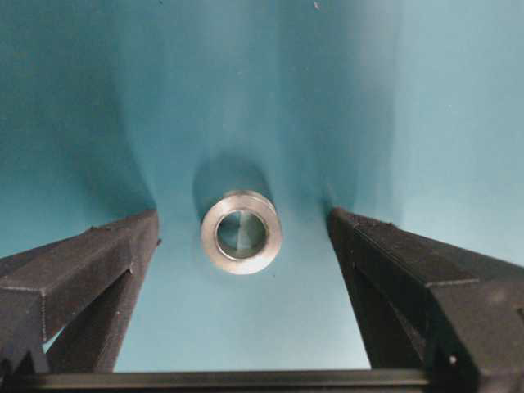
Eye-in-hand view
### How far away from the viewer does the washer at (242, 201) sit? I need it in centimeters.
About 15 centimeters.

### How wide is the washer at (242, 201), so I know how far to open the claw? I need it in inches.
About 1 inch.

